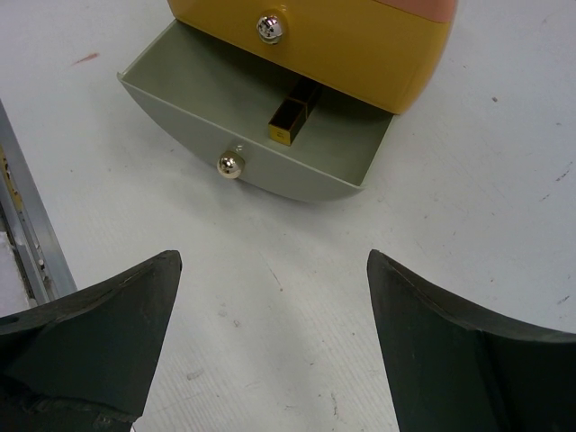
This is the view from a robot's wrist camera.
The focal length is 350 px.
What is the distance between the camera and pixel (554, 154)? Tell me briefly. Answer: Maybe 376 millimetres.
what depth is pixel (366, 39) at
Tell me briefly. Answer: 232 millimetres or so.
Point to the grey drawer. Answer: (181, 85)
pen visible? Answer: No
